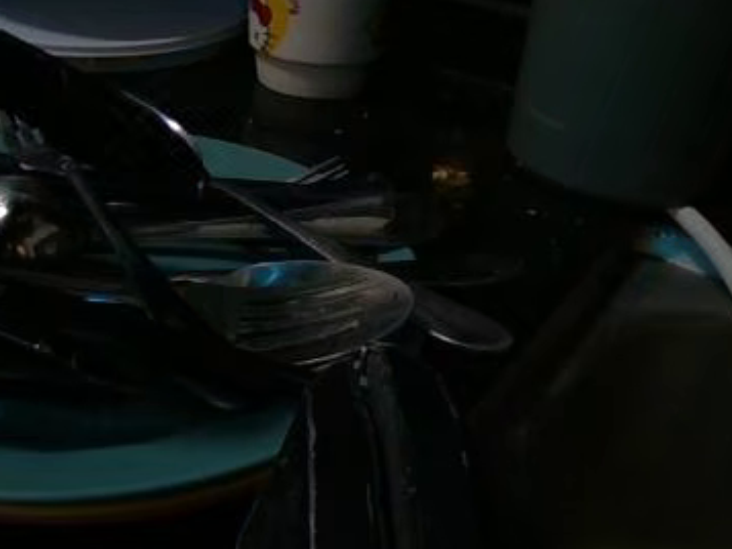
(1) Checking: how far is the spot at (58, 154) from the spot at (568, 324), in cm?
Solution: A straight line from the spot at (58, 154) to the spot at (568, 324) would be 22.7 cm long.
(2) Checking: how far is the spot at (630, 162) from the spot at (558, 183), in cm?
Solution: A straight line from the spot at (630, 162) to the spot at (558, 183) would be 3.8 cm long.
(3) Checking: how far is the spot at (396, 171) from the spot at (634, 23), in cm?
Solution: A straight line from the spot at (396, 171) to the spot at (634, 23) would be 13.3 cm long.
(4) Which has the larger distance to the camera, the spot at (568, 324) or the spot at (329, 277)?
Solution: Of the two, the spot at (568, 324) and the spot at (329, 277), the farther is the spot at (568, 324).
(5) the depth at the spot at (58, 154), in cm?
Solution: Measured from the camera, the spot at (58, 154) is 24.6 cm away.
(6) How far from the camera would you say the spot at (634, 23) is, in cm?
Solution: The camera sees the spot at (634, 23) at a depth of 38.6 cm.
